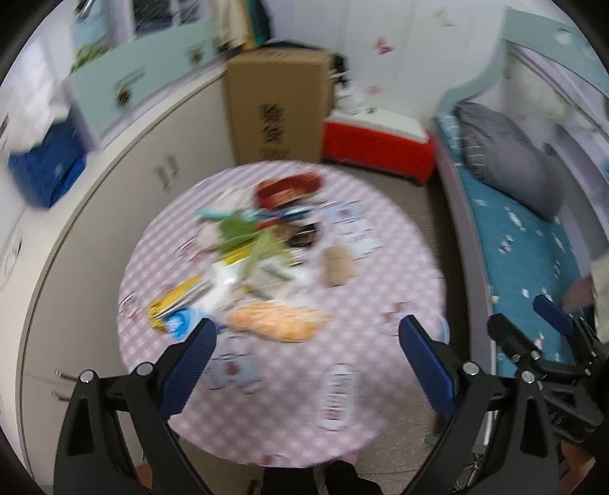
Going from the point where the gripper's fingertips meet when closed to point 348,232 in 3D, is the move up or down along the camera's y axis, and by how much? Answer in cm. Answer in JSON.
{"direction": "up", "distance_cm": 7.3}

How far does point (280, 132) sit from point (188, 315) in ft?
3.289

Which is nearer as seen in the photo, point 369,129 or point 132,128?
point 132,128

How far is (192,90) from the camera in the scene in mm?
645

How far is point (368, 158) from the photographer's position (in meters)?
1.420

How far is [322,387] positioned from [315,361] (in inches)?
1.49

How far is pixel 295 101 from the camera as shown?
0.864 m

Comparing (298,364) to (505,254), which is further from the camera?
(505,254)

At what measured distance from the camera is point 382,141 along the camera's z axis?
1289mm

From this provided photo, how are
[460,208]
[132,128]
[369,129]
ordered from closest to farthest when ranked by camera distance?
[132,128]
[460,208]
[369,129]

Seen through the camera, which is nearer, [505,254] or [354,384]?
[354,384]

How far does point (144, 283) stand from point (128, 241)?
1.166 feet

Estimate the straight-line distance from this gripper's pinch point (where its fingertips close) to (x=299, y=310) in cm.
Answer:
16.9

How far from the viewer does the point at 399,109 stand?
1.367m

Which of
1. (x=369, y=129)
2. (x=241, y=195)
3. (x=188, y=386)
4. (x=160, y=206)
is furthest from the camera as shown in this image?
(x=369, y=129)

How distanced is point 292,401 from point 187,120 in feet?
2.971

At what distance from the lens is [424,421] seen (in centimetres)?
76.1

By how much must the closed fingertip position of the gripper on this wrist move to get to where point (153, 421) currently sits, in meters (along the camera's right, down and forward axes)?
(-0.044, 0.013, -0.087)

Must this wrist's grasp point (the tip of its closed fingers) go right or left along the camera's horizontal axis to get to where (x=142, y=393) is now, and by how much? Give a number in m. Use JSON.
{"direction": "left", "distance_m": 0.054}

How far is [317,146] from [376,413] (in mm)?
1121

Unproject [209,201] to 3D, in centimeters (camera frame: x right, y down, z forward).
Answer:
(-19.1, -10.3, 42.5)

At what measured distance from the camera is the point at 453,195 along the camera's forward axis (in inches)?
41.94

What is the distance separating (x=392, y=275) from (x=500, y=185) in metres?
1.199

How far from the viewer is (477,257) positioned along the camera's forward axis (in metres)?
0.798

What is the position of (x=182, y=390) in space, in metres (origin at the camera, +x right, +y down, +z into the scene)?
(-0.050, 0.054, 0.072)

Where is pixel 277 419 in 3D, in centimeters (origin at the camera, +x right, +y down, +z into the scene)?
(-3.7, 21.1, 24.5)

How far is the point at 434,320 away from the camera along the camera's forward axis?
322 millimetres
